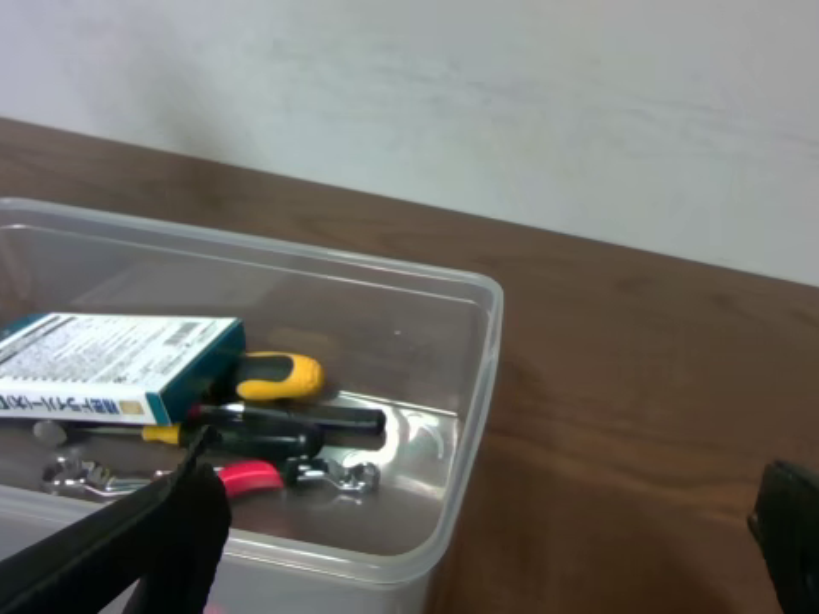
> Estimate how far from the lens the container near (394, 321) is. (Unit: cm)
32.9 cm
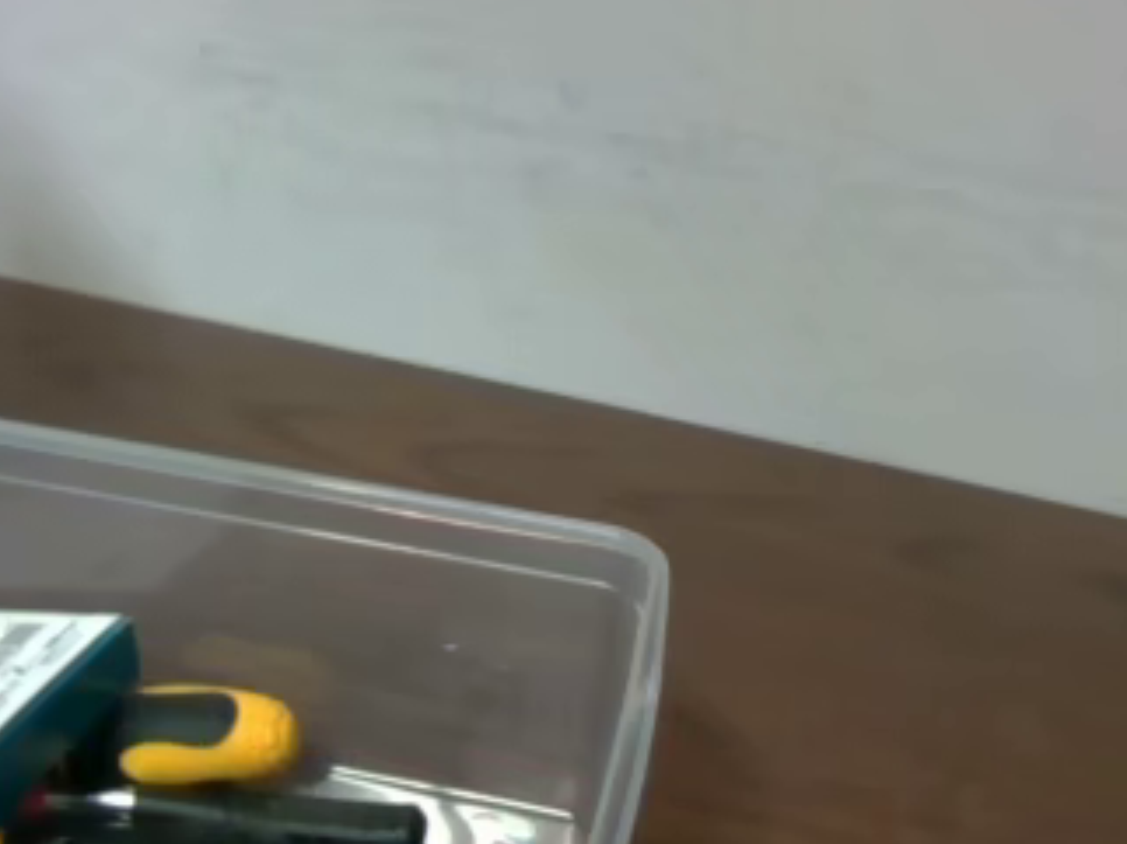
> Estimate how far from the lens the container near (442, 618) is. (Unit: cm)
32.8 cm
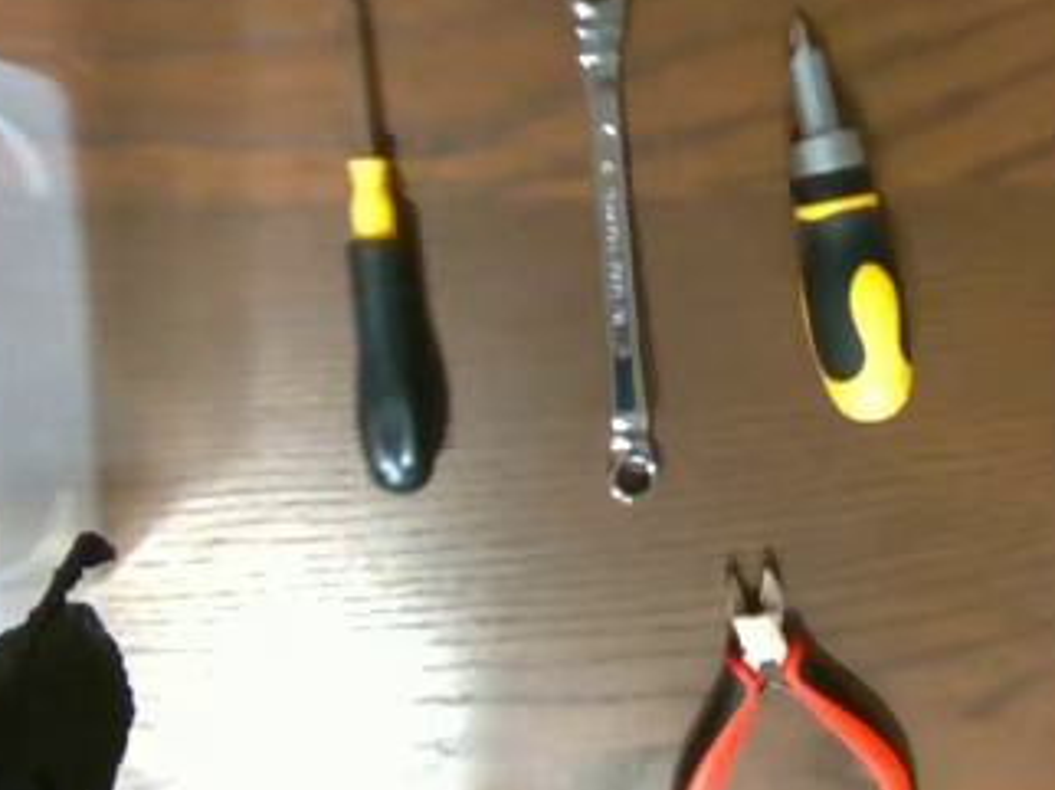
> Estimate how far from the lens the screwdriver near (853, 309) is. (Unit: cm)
30.6 cm
